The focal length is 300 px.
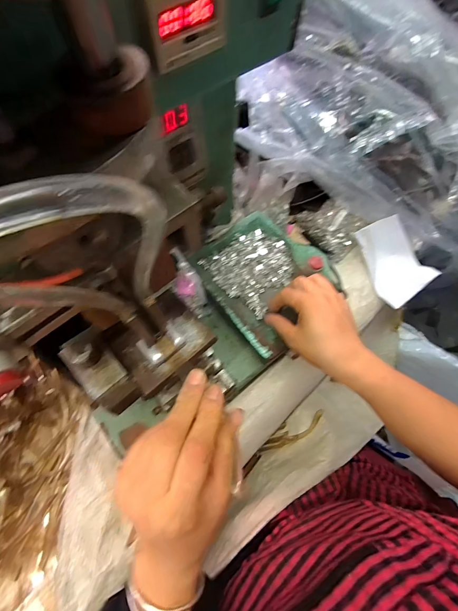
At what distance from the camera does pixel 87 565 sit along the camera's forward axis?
1.102ft

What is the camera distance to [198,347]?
0.268 meters

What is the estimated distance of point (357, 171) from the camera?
50.3 cm

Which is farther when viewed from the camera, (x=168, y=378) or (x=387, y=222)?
(x=387, y=222)

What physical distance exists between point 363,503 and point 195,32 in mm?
420

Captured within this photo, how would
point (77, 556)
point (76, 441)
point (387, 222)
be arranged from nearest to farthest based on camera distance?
point (77, 556) < point (76, 441) < point (387, 222)

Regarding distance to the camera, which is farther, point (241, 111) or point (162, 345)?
point (241, 111)

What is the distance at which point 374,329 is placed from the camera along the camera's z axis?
70.3 cm

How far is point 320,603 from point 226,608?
114 mm

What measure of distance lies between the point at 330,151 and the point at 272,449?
1.668ft

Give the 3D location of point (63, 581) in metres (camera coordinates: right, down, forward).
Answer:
(-0.183, 0.305, 0.329)

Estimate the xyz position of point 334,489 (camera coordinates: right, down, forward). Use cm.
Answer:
(13.6, 23.8, 38.6)

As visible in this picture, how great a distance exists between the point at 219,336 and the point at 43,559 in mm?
338

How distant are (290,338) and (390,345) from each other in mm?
482

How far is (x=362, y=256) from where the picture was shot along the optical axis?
0.544 m

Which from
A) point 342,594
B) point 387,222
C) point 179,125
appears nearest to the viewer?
point 342,594

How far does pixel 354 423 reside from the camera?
1.972ft

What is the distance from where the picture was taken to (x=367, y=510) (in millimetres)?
290

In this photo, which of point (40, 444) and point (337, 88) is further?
point (337, 88)

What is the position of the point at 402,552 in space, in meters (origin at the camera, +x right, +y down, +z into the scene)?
(0.128, 0.182, 0.220)

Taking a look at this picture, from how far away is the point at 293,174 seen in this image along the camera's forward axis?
50.7cm

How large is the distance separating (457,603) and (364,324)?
388mm

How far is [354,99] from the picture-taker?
460 mm
